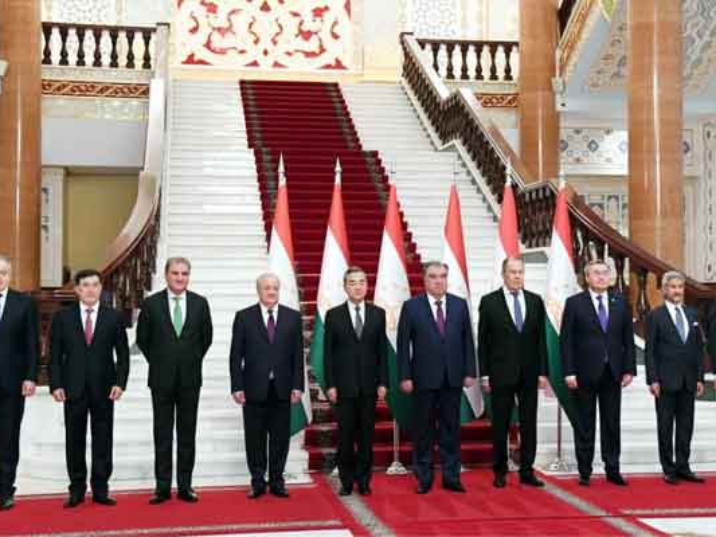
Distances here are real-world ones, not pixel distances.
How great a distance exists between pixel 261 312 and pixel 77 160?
9.14 m

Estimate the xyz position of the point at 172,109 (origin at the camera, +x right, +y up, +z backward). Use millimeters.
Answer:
(-2228, 1915, -12755)

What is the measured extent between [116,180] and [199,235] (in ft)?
20.5

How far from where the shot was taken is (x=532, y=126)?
13.5 metres

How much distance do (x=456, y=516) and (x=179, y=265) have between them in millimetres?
1827

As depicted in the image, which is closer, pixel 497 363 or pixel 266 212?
pixel 497 363

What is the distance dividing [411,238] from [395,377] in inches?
154

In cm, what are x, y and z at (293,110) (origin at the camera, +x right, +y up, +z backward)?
(-81, 199, -1335)

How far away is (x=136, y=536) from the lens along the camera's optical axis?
4444mm

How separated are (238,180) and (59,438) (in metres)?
4.94

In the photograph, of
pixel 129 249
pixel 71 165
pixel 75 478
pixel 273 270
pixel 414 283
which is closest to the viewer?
pixel 75 478

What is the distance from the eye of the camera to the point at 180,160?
11132 mm

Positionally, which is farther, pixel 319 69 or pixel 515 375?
pixel 319 69

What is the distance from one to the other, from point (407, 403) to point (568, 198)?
10.1 feet

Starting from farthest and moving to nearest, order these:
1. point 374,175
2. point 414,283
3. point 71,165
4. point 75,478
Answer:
1. point 71,165
2. point 374,175
3. point 414,283
4. point 75,478

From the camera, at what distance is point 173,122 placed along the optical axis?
12369mm

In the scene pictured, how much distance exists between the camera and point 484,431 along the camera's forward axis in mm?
6520

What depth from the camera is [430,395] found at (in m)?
5.59

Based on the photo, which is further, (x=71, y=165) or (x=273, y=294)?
(x=71, y=165)

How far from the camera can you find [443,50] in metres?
16.1

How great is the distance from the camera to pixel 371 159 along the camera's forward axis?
1178 centimetres

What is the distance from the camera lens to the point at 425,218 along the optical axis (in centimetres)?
1032

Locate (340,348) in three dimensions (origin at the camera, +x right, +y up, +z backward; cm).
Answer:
(-9, -42, -552)
